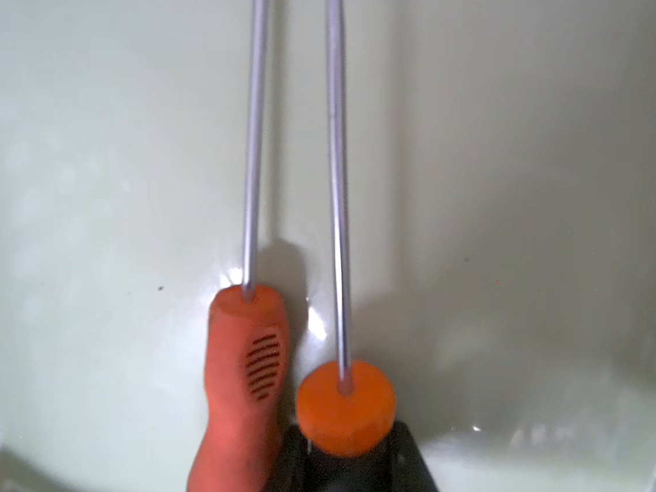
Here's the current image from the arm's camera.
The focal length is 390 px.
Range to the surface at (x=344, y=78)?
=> Around 2.9 inches.
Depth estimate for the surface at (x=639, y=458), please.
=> I'd estimate 3.3 inches.
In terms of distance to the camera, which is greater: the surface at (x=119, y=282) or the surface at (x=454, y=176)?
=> That's the surface at (x=119, y=282).
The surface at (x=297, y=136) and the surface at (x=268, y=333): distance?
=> I'd say 1.6 inches.
